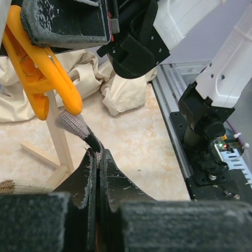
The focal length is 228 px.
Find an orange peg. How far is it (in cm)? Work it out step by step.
Position in the image: (40, 78)
Endpoints: (16, 73), (54, 55)
Size in pixels = √((54 − 16)² + (73 − 55)²) = 42 px
Actual size ≈ 2.0 cm
Distance = focal length × actual size ÷ size in pixels = 228 × 2.0 ÷ 42 = 10.9 cm
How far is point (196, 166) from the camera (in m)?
0.462
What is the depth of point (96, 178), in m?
0.099
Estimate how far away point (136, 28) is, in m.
0.240
